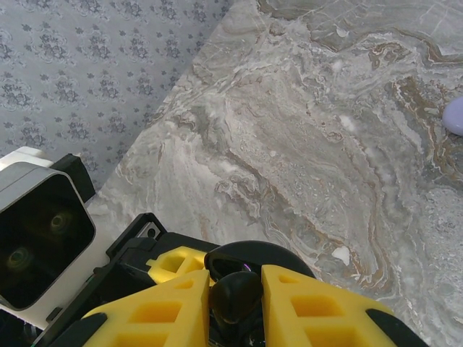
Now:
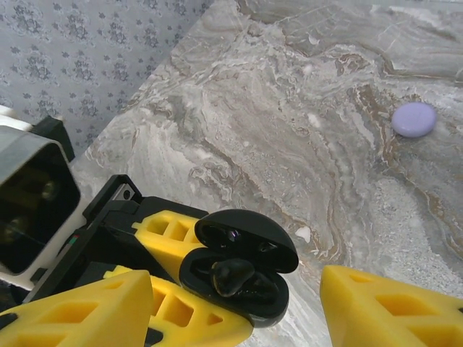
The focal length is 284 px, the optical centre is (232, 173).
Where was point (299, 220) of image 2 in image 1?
[335, 238]
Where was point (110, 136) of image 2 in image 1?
[137, 152]
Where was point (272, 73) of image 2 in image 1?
[297, 73]
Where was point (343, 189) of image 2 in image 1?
[387, 202]
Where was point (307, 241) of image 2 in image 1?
[346, 264]
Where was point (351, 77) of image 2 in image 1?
[388, 70]
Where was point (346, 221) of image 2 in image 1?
[391, 240]
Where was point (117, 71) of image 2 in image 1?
[141, 86]
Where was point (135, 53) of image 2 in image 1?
[158, 65]
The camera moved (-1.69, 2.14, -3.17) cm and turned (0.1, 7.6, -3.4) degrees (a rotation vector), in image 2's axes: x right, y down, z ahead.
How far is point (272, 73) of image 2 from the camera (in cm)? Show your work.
In image 1: (297, 73)
Lens distortion: small
Without the rotation = (297, 73) rotated by (-0.1, -7.6, 3.4) degrees = (264, 79)
Parallax in x = 264 - 272 = -8 px, too small to triangulate
Estimated depth ≈ 52.2 cm
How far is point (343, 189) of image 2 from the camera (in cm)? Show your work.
In image 1: (387, 202)
Lens distortion: small
Without the rotation = (387, 202) rotated by (-0.1, -7.6, 3.4) degrees = (339, 208)
Parallax in y = 208 - 189 = 19 px
Pixels from centre = 208 - 173 = 35 px
Depth = (focal length * move down - pixels from centre * move ahead) / parallax = (284 * 2.14 - 35 * (-3.17)) / 19 = (607.76 - (-110.95)) / 19 = 718.71 / 19 = 37.8 cm
